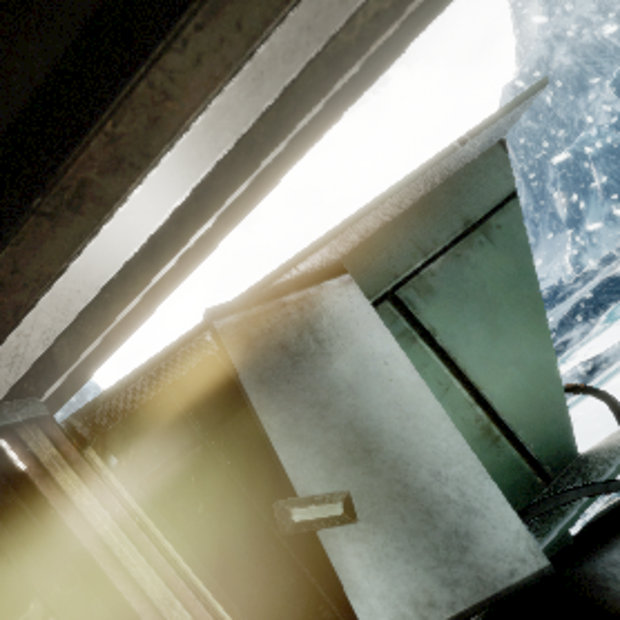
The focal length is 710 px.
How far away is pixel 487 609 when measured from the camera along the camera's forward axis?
1151 millimetres

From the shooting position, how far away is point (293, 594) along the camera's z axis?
1224mm

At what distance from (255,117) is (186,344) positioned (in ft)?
1.55

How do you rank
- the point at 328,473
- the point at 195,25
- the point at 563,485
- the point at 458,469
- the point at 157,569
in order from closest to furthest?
the point at 195,25
the point at 157,569
the point at 328,473
the point at 458,469
the point at 563,485

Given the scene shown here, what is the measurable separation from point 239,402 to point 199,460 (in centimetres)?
14

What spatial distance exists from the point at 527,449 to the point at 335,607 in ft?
1.74

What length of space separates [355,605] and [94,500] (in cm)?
47

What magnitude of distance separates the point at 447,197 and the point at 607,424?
16.9m

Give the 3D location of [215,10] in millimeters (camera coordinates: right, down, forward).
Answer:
(-100, -289, 753)

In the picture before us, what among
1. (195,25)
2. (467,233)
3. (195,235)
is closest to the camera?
(195,25)

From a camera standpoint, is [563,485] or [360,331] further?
[563,485]

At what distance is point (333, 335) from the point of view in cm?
127

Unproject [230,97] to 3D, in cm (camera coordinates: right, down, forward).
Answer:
(-9, -22, 80)

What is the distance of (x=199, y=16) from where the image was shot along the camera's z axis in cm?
75

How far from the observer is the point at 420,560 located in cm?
114

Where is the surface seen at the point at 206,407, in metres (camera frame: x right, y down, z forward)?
(-0.20, 0.18, 1.33)

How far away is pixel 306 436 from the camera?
117 centimetres

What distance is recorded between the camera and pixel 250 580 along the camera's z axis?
1209 millimetres

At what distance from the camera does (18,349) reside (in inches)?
33.4

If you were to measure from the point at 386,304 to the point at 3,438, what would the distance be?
964 mm

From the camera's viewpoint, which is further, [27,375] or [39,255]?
[27,375]

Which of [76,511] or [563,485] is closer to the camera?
[76,511]

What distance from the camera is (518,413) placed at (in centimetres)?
155
